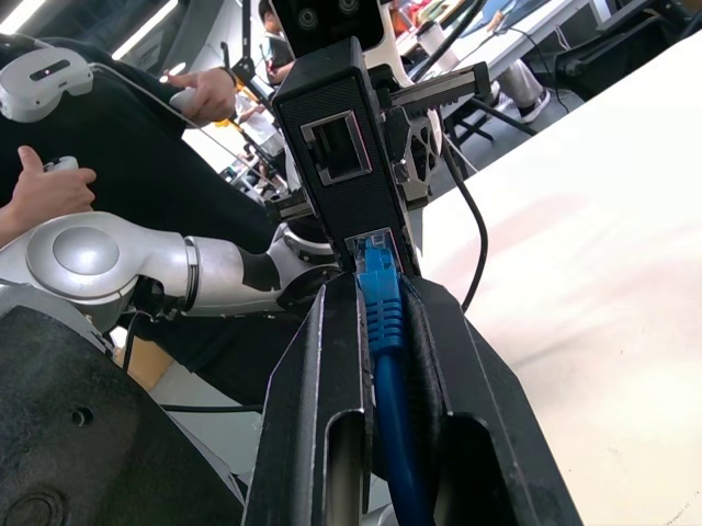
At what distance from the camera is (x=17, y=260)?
266 millimetres

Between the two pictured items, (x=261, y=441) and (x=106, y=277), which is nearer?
(x=261, y=441)

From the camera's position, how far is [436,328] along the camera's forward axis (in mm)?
74

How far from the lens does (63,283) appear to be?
27.1 cm

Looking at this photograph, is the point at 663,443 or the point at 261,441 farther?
the point at 663,443

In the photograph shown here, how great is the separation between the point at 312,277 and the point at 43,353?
183 millimetres

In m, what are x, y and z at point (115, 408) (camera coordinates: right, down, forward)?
(-0.135, 0.085, 0.251)

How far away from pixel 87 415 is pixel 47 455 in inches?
1.01

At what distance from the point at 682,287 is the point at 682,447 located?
4.17 inches

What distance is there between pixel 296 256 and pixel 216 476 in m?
0.17

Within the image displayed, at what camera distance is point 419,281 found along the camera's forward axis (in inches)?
3.93

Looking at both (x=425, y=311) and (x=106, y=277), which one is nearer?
(x=425, y=311)

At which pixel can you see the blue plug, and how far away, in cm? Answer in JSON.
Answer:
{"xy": [375, 269], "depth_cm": 10.2}

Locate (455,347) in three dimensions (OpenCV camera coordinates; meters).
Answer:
(0.018, 0.014, 0.069)

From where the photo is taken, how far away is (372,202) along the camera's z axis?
0.11 meters

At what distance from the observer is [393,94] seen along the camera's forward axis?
15.5 cm

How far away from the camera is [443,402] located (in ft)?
0.20

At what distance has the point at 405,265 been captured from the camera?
119mm
